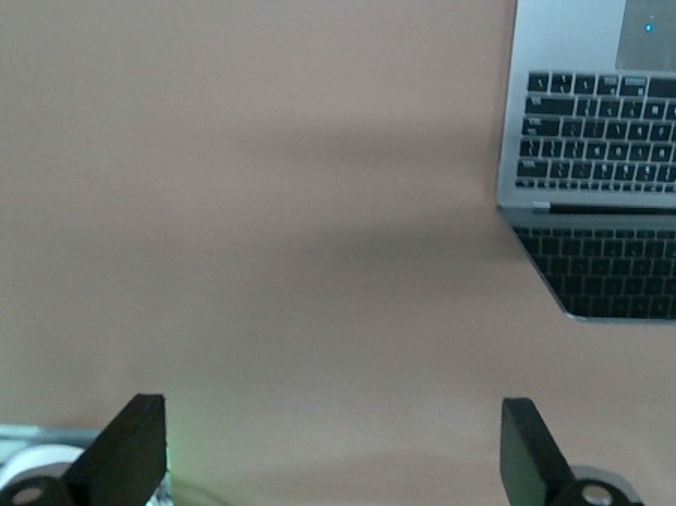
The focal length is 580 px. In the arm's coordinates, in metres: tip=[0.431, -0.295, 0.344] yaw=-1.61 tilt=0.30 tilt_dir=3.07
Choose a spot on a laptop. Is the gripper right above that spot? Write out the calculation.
Laptop: pixel (666, 125)
Where the gripper would land: (361, 109)
Error right in the image ≈ 0.255 m
Error up in the image ≈ -0.016 m
Image right, in the arm's axes = (cos(yaw), sin(yaw)) = (cos(-1.61), sin(-1.61)) = (-0.039, -0.999)
Image up, in the arm's axes = (-sin(yaw), cos(yaw)) = (0.999, -0.039)
Move = error right × image right + error up × image up = 0.255 × (-0.039, -0.999) + (-0.016) × (0.999, -0.039) = (-0.026, -0.254) m
New position = tip + move = (0.431, -0.295) + (-0.026, -0.254) = (0.405, -0.549) m
Distance to move = √((-0.026)² + (-0.254)²) = 0.255 m
Lined up (within 0.02 m)? 0.255 ≥ 0.02, so no
